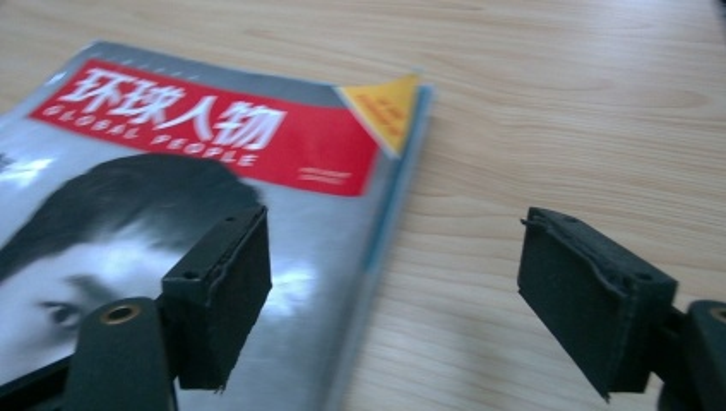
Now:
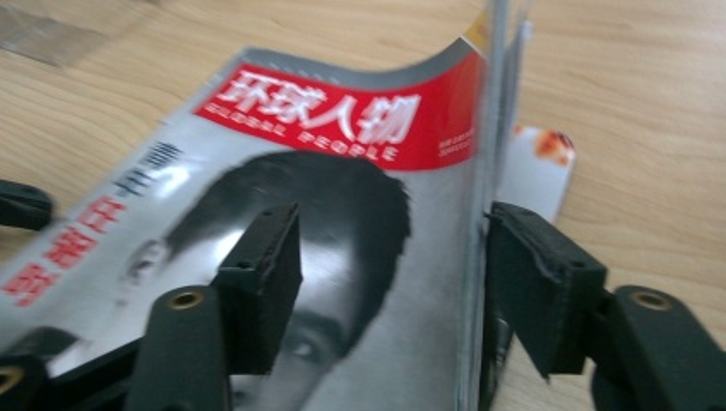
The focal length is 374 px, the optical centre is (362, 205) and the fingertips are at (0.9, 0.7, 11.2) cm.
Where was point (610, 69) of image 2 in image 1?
[462, 49]
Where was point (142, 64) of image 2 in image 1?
out of view
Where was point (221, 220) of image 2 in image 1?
[60, 236]
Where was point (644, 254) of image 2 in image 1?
[480, 220]
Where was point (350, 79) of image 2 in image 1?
[210, 78]
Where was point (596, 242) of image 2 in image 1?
[441, 214]
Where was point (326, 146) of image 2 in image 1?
[179, 147]
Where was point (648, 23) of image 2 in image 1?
[503, 7]
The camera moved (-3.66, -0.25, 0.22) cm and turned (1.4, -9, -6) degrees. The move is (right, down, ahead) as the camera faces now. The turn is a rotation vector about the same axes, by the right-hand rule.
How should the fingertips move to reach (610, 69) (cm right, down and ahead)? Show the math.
In image 1: (462, 49)
Lens distortion: small
With the camera's turn undone = (462, 49) rotated by (-1.4, 9, 6) degrees = (543, 66)
Disparity in x = 543 - 610 = -67 px
Pixels from centre = 543 - 362 = 181 px
Depth = (focal length * move right - pixels from centre * move ahead) / disparity = (374 * (-3.66) - 181 * 0.22) / (-67) = (-1368.84 - 39.82) / (-67) = -1408.66 / (-67) = 21.0 cm
Right of the camera ≈ 14.1 cm
Down from the camera ≈ -7.7 cm
Offset = (right, down, depth) - fingertips = (14.1, -7.7, 21.0) - (0.9, 0.7, 11.2) = (13.2, -8.4, 9.8) cm
Between the fingers? no
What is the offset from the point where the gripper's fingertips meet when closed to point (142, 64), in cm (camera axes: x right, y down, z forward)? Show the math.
In image 1: out of view, so can't triangulate
Depth by eye ≈ 26.5 cm
Right of the camera ≈ -15.7 cm
Down from the camera ≈ -10.1 cm
Offset = (right, down, depth) - fingertips = (-15.7, -10.1, 26.5) - (0.9, 0.7, 11.2) = (-16.6, -10.8, 15.3) cm
Between the fingers? no
